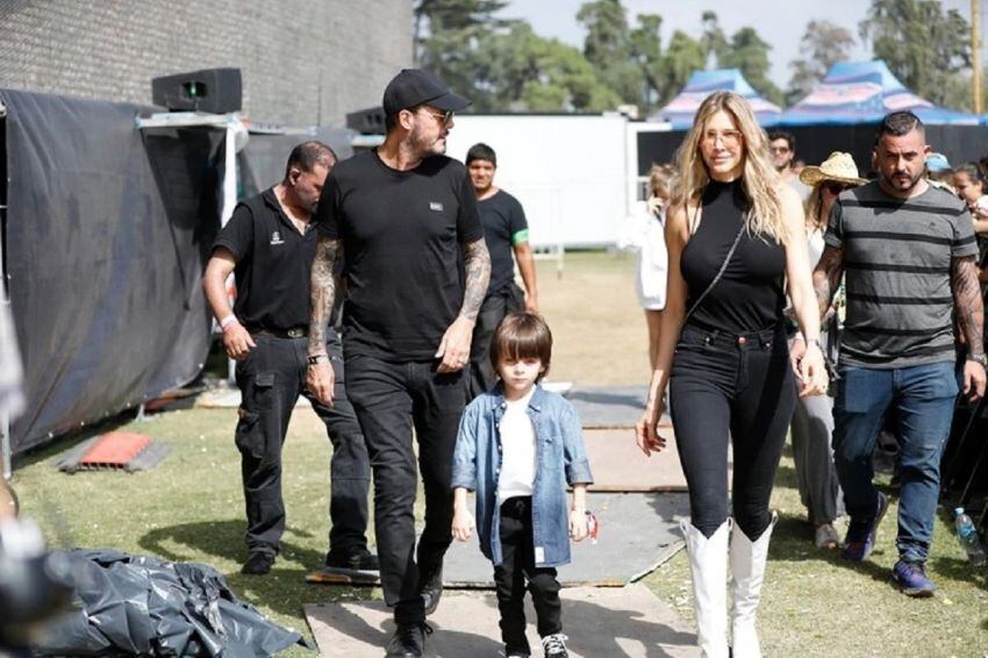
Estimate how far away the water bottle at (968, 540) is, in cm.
706.2
